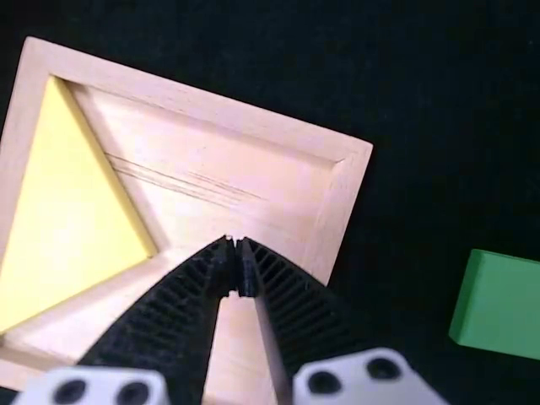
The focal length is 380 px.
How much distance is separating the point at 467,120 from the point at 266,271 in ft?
0.310

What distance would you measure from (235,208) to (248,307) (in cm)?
3.8

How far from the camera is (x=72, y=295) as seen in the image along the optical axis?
0.450 ft

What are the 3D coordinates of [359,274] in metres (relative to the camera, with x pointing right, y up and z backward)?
(0.036, -0.030, -0.146)

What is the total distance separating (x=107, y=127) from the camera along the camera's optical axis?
0.137 metres

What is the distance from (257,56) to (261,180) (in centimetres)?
4.5

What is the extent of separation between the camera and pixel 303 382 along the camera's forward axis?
0.072m

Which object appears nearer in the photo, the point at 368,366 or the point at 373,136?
the point at 368,366

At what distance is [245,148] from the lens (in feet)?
0.455

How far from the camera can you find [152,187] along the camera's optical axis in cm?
14.0

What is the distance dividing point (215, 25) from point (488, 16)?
0.323 ft

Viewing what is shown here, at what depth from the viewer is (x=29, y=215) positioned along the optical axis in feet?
0.441

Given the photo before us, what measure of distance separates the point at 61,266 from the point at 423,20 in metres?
0.156

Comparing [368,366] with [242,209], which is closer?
[368,366]

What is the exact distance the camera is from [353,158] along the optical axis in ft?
0.443

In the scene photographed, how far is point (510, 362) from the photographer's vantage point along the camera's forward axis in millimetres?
151

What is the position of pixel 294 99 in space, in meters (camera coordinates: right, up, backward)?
(0.011, 0.035, -0.140)

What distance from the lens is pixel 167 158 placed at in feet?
0.455

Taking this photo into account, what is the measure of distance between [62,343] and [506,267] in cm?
16.6

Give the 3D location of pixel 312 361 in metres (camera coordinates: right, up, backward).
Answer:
(0.010, -0.034, -0.080)

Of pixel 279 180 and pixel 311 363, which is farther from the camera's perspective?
pixel 279 180
